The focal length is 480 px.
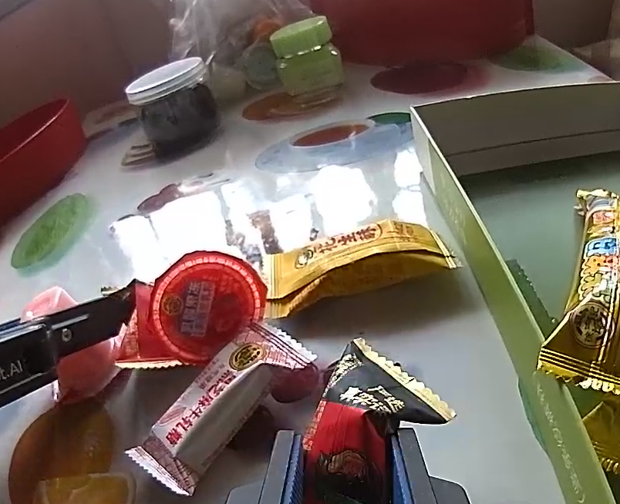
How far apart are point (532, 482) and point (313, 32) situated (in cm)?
34.6

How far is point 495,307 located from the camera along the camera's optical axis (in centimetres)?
16.5

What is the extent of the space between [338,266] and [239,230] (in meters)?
0.090

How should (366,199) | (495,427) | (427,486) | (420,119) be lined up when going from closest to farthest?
(427,486) → (495,427) → (420,119) → (366,199)

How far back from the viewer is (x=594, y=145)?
240mm

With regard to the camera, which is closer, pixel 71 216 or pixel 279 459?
pixel 279 459

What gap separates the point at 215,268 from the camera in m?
0.178

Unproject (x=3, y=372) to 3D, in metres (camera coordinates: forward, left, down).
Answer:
(0.114, 0.090, 0.031)

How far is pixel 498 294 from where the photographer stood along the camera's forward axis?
6.09 inches

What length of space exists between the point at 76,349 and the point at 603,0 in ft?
2.539

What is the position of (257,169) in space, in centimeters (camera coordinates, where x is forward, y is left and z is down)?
(31.2, 3.5, -5.5)

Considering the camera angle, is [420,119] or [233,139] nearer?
[420,119]

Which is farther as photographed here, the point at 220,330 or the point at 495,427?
the point at 220,330

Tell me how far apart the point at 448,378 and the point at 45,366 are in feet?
0.444

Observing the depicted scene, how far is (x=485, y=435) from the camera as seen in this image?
0.450ft

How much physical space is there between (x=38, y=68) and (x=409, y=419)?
0.696m

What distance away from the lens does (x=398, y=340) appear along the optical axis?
17.6 centimetres

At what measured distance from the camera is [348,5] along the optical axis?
0.401 metres

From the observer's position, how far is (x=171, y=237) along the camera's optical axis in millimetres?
275

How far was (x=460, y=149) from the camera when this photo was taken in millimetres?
257

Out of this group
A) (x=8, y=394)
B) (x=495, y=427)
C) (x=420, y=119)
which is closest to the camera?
(x=8, y=394)

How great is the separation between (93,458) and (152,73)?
33.5 cm

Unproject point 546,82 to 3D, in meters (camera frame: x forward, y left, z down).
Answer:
(0.328, -0.183, -0.141)
